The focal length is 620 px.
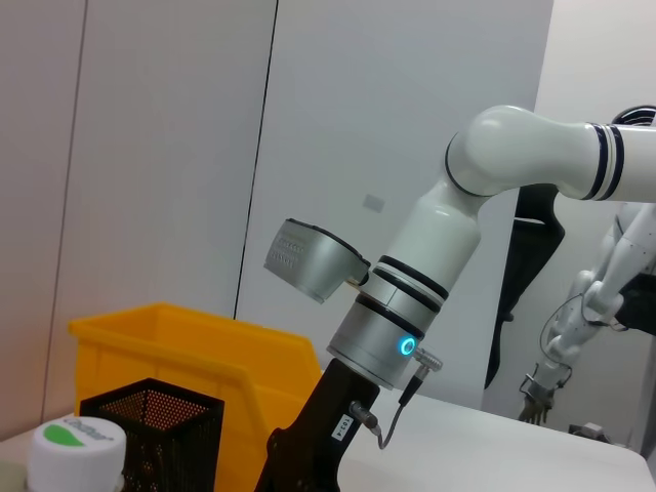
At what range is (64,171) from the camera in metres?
0.593

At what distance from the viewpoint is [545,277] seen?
251.8 cm

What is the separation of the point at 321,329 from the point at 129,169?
408mm

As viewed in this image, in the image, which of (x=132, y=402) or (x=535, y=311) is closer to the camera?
(x=132, y=402)

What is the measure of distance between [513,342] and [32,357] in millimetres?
2232

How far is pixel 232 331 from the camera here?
2.104ft

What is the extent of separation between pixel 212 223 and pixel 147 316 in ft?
0.859

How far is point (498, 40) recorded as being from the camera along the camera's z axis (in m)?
0.866

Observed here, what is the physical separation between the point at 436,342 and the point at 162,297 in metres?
0.399

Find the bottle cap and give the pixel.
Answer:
(77, 445)

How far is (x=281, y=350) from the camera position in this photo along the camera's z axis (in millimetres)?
624

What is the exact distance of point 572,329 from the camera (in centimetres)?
190.5

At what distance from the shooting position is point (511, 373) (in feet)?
8.211

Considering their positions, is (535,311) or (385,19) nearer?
(385,19)

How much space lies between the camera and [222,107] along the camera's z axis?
2.773 ft

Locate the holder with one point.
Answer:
(155, 420)

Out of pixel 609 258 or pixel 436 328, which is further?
pixel 609 258

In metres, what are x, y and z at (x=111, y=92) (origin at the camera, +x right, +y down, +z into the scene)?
(-0.211, -0.157, 0.633)

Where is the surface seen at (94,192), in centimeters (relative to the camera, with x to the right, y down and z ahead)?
(-23.0, -5.7, 63.8)

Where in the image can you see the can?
(186, 349)
